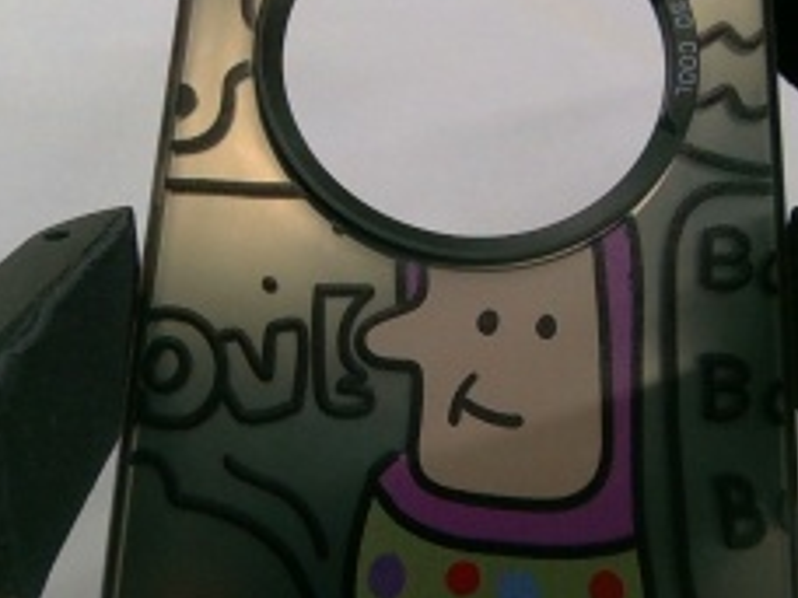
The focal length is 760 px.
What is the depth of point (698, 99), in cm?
9.2
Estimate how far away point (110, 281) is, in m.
0.078
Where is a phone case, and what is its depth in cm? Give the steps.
Location: (456, 459)
Opposite edges: (148, 239), (778, 239)
Size in the image = 778 - 148 = 630 px
True size ≈ 7.1 cm
Depth = focal length * true size / size in the image = 760 * 7.1 / 630 = 8.6 cm
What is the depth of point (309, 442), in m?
0.081
